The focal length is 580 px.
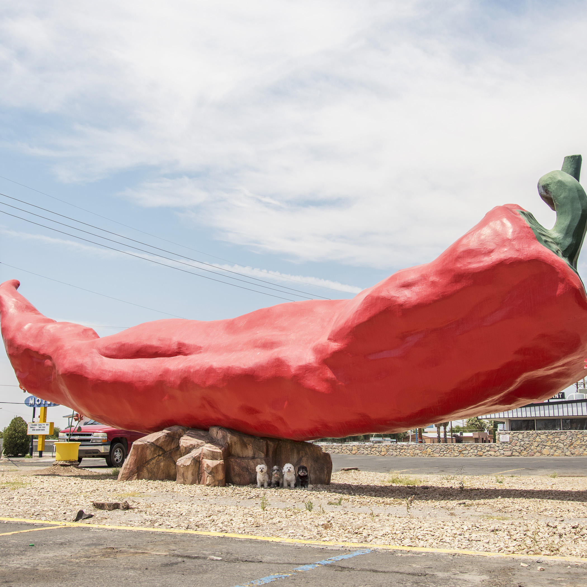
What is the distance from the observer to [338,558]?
4.81 meters

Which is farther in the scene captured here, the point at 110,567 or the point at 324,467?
the point at 324,467

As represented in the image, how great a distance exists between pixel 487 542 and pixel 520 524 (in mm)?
1229

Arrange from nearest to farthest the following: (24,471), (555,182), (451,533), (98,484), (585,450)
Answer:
(451,533) → (555,182) → (98,484) → (24,471) → (585,450)

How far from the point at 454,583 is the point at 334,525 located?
250 cm

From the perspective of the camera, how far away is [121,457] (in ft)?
56.6

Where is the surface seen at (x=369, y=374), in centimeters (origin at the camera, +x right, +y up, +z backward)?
(124, -131, -943)

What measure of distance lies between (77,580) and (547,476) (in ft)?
48.1

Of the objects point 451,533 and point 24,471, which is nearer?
point 451,533

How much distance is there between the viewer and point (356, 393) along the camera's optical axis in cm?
962

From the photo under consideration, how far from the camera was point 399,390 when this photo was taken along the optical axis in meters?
9.29

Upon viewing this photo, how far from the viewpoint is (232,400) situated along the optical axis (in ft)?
36.4

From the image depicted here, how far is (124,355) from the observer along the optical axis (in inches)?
507

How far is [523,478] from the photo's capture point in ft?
49.2

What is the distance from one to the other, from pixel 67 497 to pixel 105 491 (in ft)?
3.03

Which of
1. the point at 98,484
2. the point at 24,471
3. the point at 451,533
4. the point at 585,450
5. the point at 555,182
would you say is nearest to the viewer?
the point at 451,533

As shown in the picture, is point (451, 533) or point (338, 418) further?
point (338, 418)

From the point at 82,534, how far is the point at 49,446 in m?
37.7

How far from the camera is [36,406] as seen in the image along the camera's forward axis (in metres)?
23.8

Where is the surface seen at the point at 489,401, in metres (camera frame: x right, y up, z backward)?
(3.18, -1.75, -9.41)

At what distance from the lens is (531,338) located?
820 cm

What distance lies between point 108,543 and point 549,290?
20.5 feet

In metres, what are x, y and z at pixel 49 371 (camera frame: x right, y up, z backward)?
(-5.74, -1.83, -13.66)
